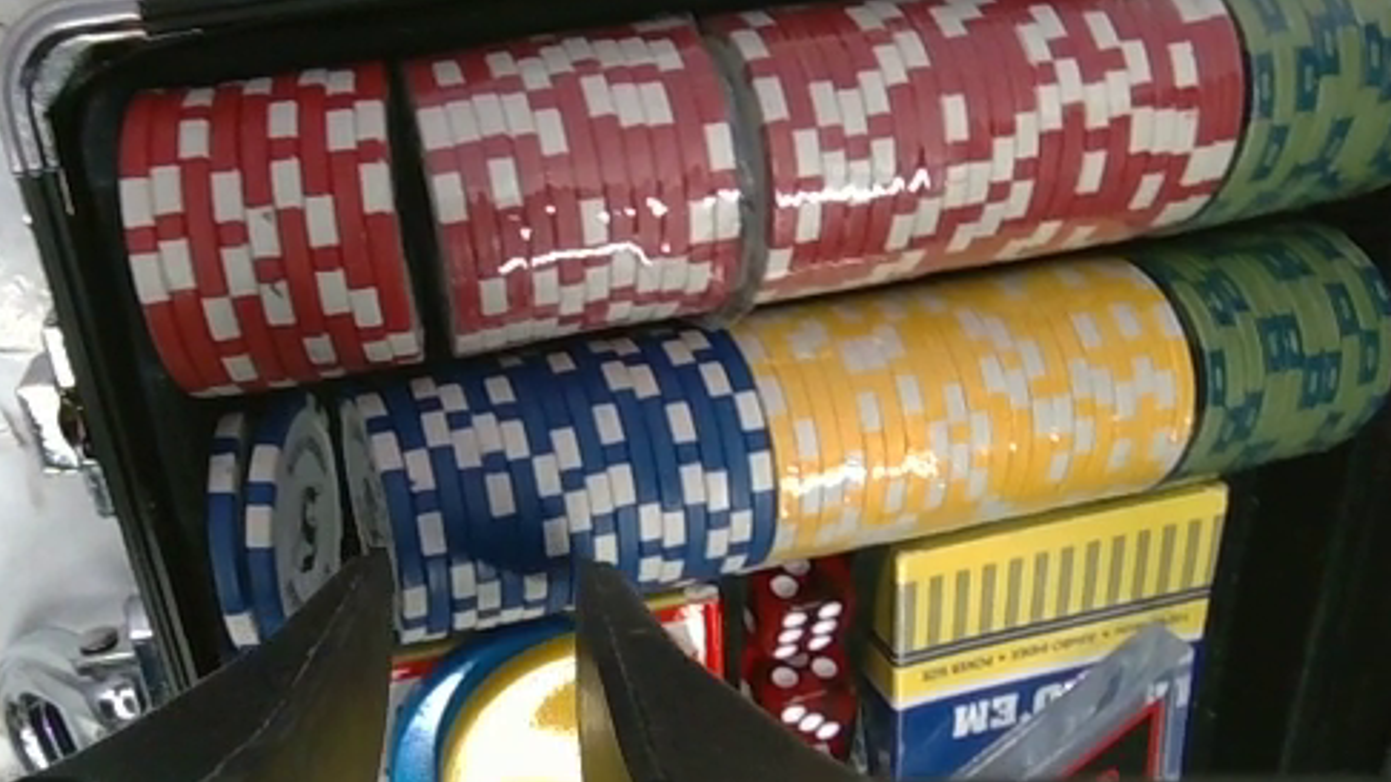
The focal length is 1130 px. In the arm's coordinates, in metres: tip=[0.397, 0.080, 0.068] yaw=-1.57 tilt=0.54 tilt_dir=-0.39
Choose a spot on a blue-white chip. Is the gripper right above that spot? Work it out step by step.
Blue-white chip: pixel (227, 433)
Spot straight below the gripper: (478, 574)
Gap right in the image ≈ -0.031 m
Gap up in the image ≈ 0.018 m
Image right, in the arm's axes = (cos(yaw), sin(yaw)) = (cos(-1.57), sin(-1.57)) = (0.001, -1.000)
Image up, in the arm's axes = (-sin(yaw), cos(yaw)) = (1.000, 0.001)
Move = gap right × image right + gap up × image up = -0.031 × (0.001, -1.000) + 0.018 × (1.000, 0.001) = (0.018, 0.031) m
Goal = tip + move = (0.397, 0.080) + (0.018, 0.031) = (0.415, 0.111) m
Distance to move = √(0.018² + 0.031²) = 0.036 m
Lined up (within 0.02 m)? 0.036 ≥ 0.02, so no
